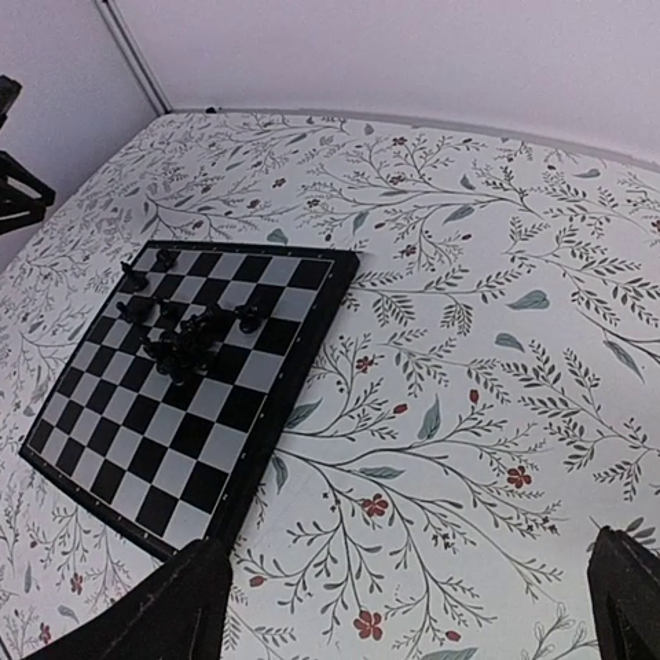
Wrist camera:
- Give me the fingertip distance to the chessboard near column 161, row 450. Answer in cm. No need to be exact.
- 29 cm
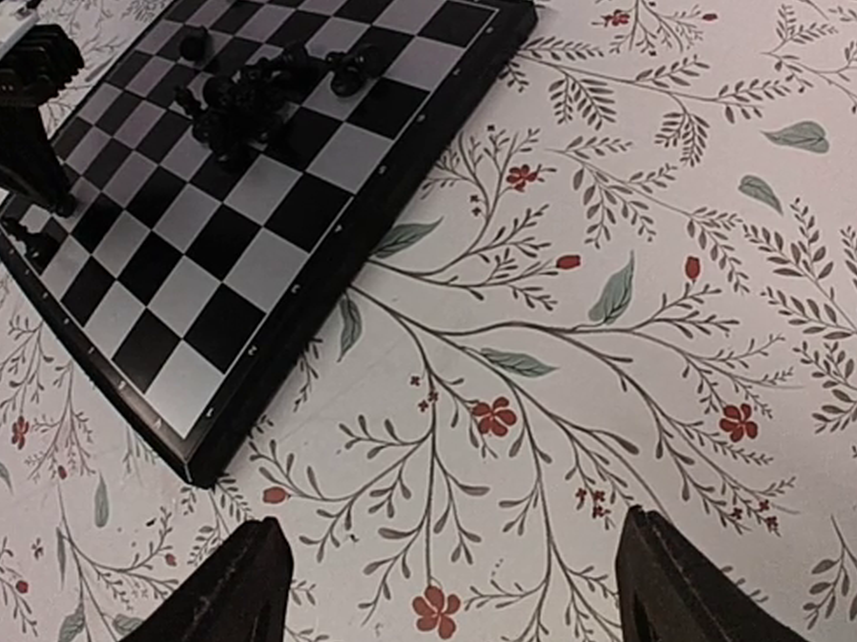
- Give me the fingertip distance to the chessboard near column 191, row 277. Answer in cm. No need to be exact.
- 21 cm
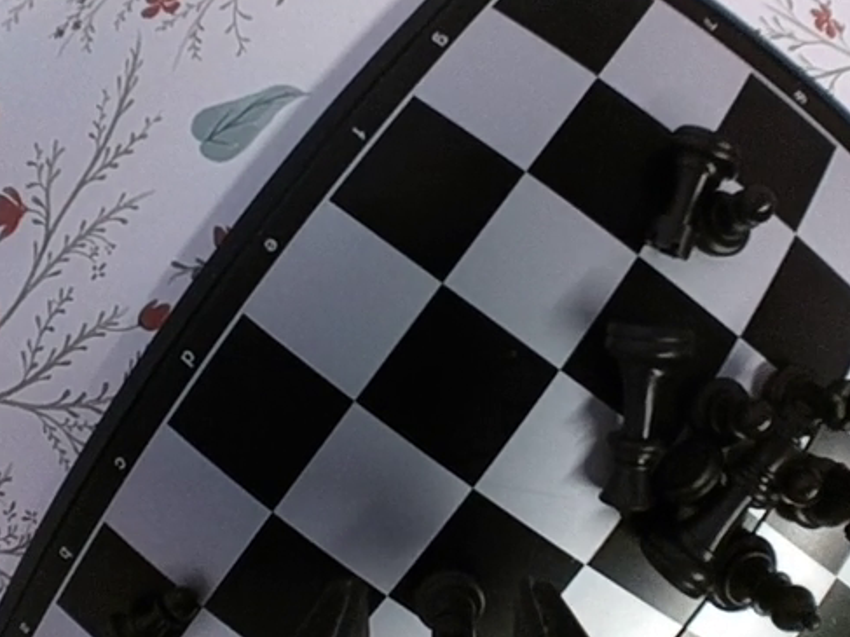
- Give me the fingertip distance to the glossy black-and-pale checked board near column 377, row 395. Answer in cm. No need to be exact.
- 5 cm
